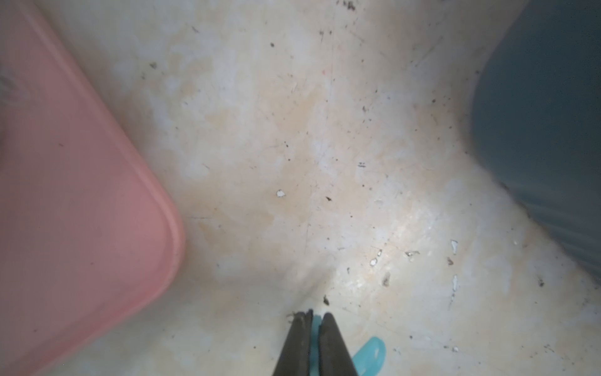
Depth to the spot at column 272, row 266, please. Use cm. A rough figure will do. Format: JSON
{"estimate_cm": 11}

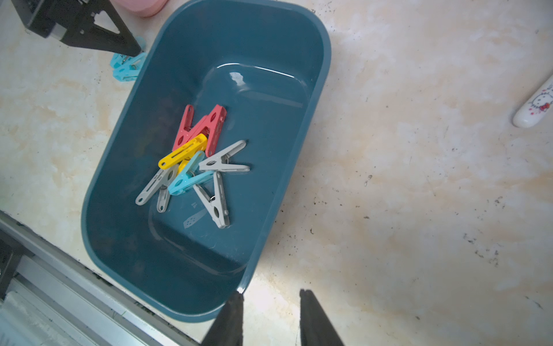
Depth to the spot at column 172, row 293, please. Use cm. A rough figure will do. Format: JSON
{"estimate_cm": 16}

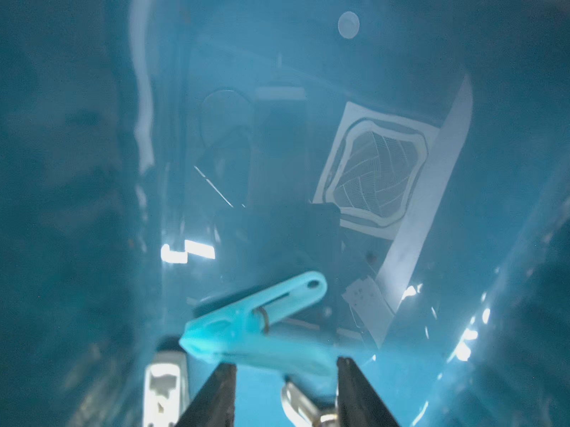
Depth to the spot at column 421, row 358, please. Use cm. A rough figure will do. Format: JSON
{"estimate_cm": 11}

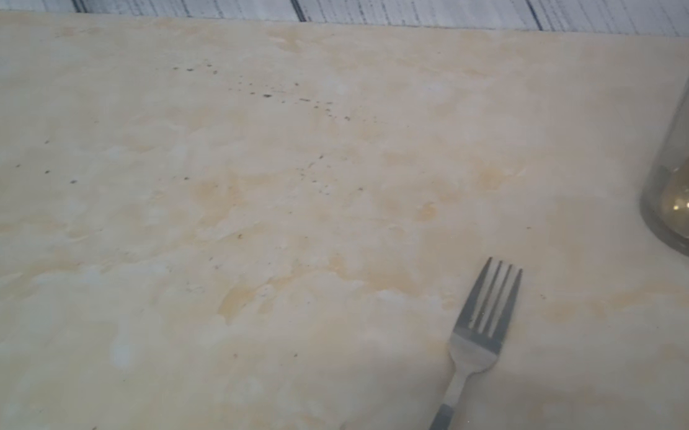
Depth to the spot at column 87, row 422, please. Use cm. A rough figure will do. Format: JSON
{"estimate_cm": 19}

